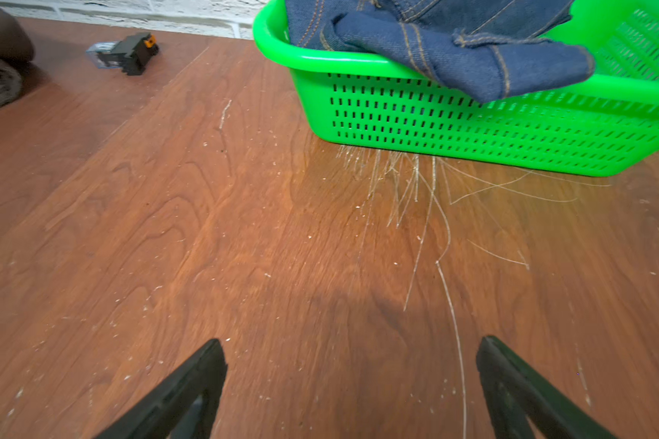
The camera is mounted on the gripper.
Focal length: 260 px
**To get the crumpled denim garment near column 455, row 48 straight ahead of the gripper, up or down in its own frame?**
up

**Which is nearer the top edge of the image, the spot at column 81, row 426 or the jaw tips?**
the jaw tips

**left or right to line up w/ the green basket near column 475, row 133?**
right

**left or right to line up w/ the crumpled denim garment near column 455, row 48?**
right

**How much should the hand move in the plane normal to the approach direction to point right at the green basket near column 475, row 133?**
right by 9.7 centimeters, up by 4.5 centimeters

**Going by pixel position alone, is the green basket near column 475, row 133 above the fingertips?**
yes

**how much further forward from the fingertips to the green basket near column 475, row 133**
15.6 centimeters

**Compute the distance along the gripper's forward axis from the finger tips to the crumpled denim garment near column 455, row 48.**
10.9 centimeters

